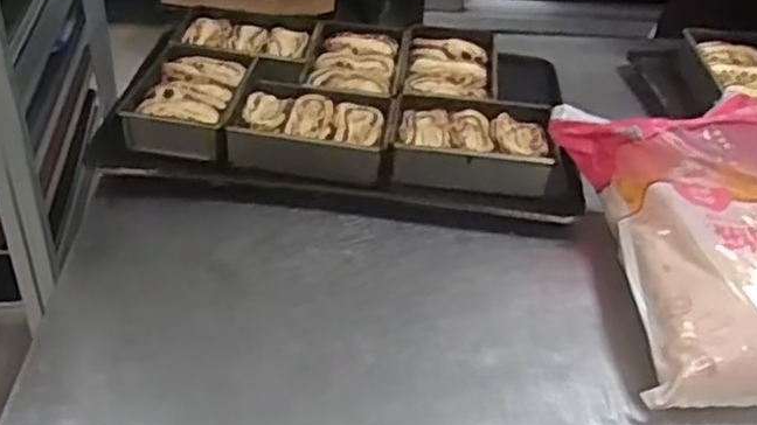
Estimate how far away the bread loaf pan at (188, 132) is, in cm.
100.4
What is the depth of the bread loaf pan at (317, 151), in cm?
97.3
